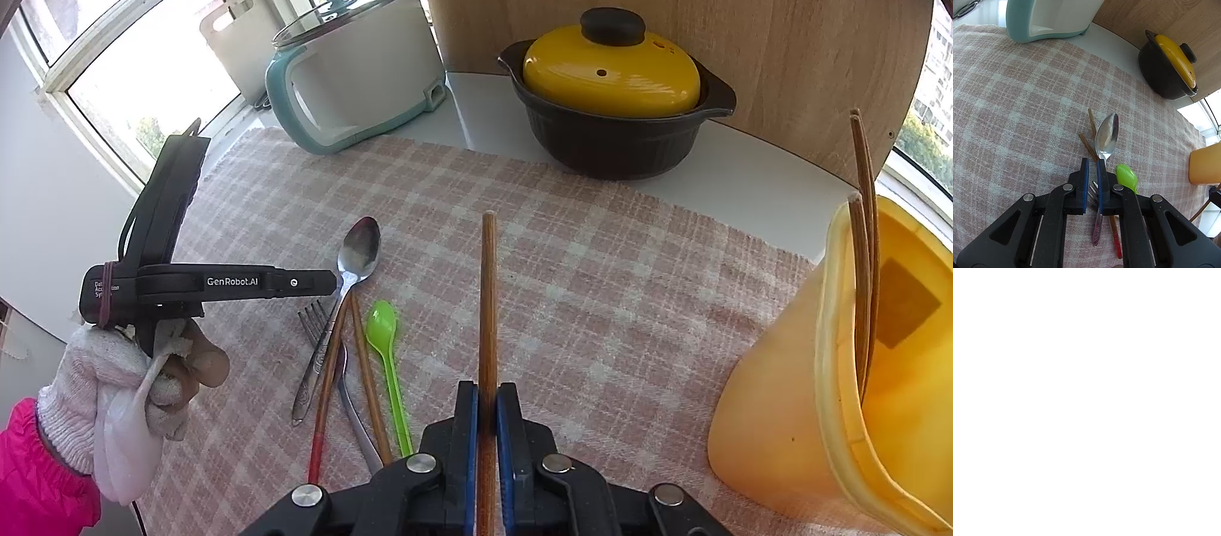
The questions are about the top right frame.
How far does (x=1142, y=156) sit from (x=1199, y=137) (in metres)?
0.333

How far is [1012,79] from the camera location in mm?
124

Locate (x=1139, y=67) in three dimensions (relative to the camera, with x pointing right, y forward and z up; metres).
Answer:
(0.117, 0.241, 0.150)

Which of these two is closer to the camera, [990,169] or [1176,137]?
[990,169]

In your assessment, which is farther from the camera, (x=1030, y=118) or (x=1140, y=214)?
(x=1030, y=118)

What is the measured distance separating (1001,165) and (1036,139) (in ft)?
0.156

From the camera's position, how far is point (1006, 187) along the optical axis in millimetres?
99

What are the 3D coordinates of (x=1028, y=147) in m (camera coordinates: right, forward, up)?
(-0.059, 0.119, -0.013)

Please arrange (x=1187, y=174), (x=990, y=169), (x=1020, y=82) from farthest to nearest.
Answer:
(x=1187, y=174)
(x=1020, y=82)
(x=990, y=169)

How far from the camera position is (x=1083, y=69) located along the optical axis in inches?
6.62

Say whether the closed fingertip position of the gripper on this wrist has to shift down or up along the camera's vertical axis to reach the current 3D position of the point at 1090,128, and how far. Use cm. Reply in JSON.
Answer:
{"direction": "up", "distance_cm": 3.7}

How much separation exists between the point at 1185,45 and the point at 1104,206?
308 millimetres

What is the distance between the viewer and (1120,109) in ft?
0.587

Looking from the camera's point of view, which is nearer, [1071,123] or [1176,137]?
[1071,123]

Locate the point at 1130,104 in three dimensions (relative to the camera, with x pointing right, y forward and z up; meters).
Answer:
(0.068, 0.189, 0.046)

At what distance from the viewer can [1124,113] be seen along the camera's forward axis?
0.592 ft

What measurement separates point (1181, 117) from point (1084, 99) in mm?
276

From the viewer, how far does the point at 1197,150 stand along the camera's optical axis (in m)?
0.241

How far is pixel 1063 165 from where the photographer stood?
128mm

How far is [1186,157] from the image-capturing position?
243 mm

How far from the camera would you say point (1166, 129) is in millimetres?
222

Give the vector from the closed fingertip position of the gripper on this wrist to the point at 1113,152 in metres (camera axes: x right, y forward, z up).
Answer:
(0.028, 0.026, 0.008)

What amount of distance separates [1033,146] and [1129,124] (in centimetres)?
13.3

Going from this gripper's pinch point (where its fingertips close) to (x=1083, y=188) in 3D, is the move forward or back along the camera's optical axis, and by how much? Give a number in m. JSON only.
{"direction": "back", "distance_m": 0.053}

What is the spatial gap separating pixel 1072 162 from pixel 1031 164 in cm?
4.3

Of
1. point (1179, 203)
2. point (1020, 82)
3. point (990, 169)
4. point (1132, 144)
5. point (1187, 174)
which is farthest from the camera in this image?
point (1187, 174)

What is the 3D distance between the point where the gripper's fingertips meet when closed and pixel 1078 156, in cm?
1.7
